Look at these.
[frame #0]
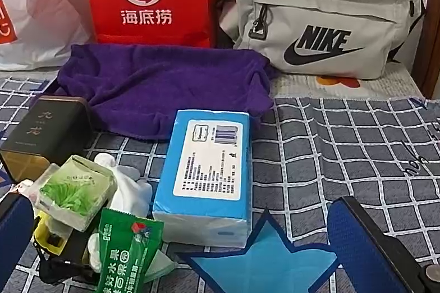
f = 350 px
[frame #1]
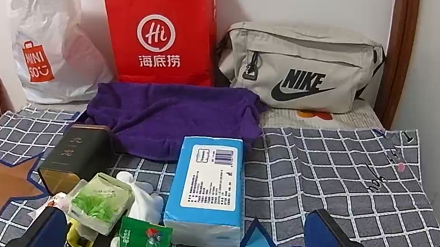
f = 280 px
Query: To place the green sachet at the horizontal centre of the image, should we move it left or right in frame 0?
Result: Right
